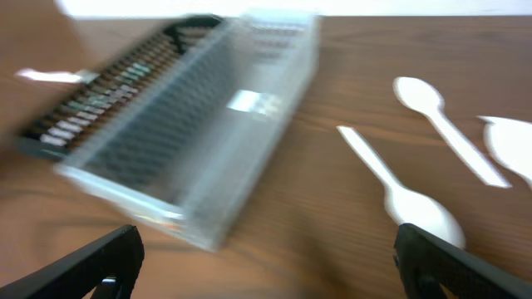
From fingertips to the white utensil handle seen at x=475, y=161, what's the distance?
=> 27.3 centimeters
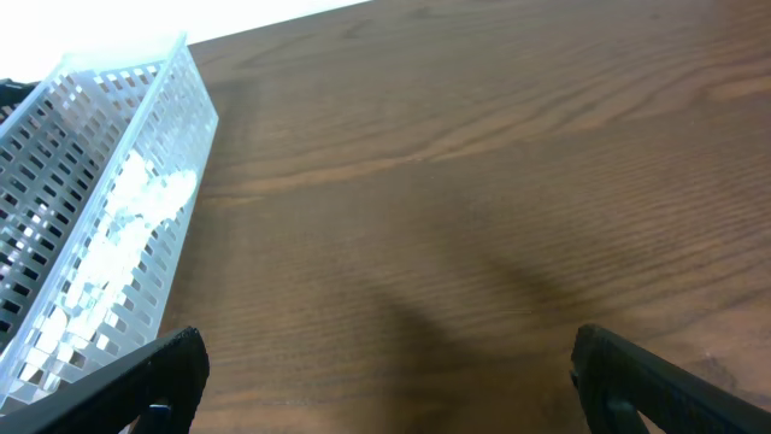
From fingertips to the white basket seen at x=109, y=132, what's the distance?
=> 42.2 centimeters
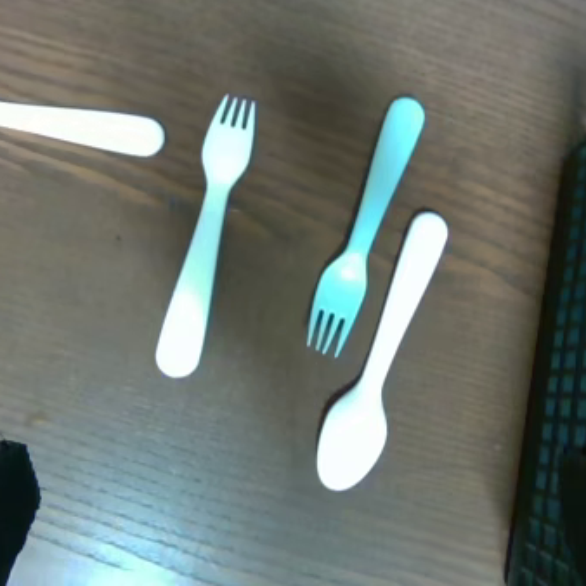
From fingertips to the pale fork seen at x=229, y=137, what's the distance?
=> 24.7 centimeters
